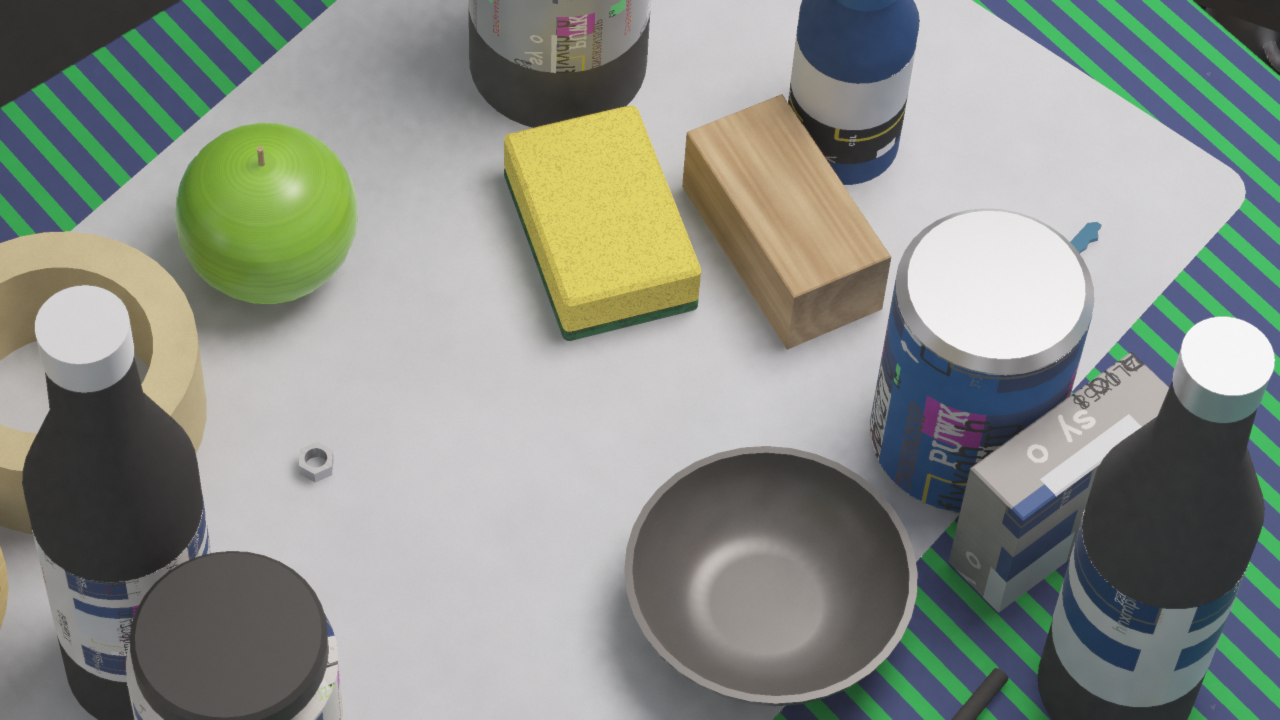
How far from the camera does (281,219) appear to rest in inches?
51.18

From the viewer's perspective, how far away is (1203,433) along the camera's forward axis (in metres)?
1.092

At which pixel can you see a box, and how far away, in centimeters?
[1046, 483], 123.4 centimeters

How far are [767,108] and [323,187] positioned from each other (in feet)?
0.616

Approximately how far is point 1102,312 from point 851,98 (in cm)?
13.6

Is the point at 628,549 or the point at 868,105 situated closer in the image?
the point at 628,549

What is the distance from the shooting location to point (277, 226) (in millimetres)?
1300

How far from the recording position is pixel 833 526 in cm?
129.2

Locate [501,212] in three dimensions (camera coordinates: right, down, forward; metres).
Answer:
(-0.057, -0.061, 1.380)

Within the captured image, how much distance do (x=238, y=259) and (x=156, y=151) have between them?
4.24 inches

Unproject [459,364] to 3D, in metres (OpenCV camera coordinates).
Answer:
(-0.072, 0.002, 1.339)

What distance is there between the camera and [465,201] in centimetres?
138.2

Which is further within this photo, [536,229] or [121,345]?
[536,229]

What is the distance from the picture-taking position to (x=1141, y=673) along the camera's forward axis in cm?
120.0

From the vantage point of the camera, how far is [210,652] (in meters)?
1.122

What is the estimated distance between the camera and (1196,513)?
1.123 m

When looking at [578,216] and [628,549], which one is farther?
[578,216]

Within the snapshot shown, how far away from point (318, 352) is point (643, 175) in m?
0.150

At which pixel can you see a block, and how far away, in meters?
(785, 221), 1.335 meters
